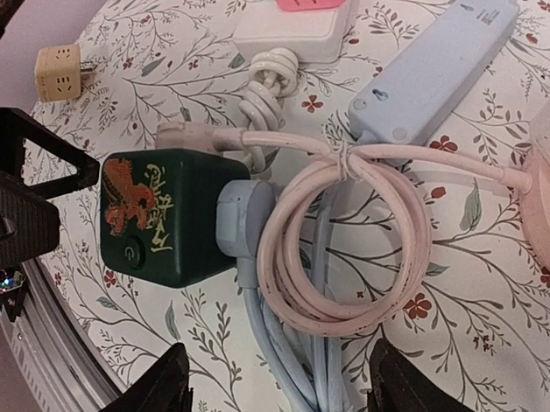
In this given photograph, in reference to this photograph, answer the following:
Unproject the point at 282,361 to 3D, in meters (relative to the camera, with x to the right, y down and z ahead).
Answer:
(0.004, 0.081, 0.142)

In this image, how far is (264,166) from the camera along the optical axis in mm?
199

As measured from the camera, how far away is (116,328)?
0.694 ft

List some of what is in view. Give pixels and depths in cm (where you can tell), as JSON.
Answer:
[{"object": "light blue power strip", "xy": [432, 70], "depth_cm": 14.6}, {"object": "white strip", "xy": [292, 31], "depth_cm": 18.2}, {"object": "beige cube adapter", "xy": [59, 73], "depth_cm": 26.8}, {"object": "blue cable", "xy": [283, 363]}, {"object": "coiled pink cord", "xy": [344, 249]}, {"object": "knotted white cord", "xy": [266, 78]}]

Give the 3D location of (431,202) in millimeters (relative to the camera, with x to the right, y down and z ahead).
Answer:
(91, -2, 158)

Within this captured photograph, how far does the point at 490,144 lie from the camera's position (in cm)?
15.1

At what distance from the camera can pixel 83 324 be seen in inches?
8.89

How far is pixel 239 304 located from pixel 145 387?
0.395 ft

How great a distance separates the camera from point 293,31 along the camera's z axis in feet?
0.595

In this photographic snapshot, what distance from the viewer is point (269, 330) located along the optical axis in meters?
0.145

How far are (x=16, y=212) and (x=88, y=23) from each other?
1.861 ft

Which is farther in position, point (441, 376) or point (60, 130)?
point (60, 130)

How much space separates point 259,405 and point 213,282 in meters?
0.088

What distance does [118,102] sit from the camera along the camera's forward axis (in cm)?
27.7

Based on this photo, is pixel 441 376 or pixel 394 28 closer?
pixel 441 376

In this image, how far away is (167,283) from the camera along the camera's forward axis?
0.112m

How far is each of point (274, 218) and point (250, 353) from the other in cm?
9.9

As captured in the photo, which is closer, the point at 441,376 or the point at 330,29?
the point at 441,376
